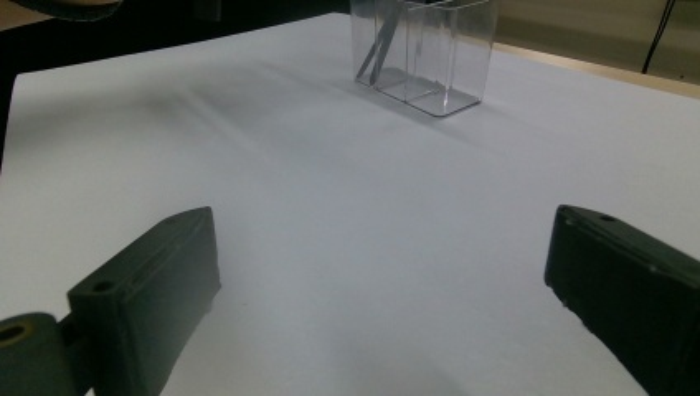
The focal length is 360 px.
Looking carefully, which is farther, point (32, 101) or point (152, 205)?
point (32, 101)

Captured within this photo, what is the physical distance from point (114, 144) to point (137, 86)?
140 mm

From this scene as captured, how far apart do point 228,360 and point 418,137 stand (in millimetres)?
203

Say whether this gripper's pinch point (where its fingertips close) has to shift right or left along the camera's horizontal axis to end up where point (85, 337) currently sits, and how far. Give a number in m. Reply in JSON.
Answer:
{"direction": "left", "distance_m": 0.050}

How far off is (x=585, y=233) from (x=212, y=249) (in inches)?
3.39

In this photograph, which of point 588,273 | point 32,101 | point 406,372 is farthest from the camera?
point 32,101

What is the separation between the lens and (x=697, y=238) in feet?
0.593

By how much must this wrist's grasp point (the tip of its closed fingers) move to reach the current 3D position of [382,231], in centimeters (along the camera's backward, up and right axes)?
(-8.6, -1.0, 1.0)

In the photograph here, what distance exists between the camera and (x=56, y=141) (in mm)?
312

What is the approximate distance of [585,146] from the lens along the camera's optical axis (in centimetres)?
25.5

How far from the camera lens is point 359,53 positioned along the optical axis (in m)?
0.355

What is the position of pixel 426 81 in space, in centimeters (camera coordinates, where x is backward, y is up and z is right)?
(-29.6, 9.7, 6.5)

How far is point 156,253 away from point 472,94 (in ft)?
0.982

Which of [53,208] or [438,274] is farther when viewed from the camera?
[53,208]

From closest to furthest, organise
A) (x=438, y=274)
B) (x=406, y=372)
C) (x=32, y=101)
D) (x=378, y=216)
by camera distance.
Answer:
(x=406, y=372) → (x=438, y=274) → (x=378, y=216) → (x=32, y=101)

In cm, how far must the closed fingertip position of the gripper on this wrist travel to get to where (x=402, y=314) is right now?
6.4

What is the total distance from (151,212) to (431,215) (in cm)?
17.4

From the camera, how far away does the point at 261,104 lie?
13.62 inches

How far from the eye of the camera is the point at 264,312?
0.162m

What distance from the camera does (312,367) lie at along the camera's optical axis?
14.1cm

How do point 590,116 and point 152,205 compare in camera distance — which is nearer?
point 152,205

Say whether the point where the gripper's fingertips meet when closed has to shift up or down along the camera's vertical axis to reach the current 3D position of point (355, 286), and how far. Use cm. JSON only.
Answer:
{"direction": "down", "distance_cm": 3.3}

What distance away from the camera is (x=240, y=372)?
141 millimetres

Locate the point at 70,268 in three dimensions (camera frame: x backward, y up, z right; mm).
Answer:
(-192, -37, -150)

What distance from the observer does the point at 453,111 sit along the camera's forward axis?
11.99 inches

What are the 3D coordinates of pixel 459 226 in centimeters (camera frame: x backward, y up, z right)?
(-19.8, -1.5, 6.2)

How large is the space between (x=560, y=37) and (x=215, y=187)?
1.512 meters
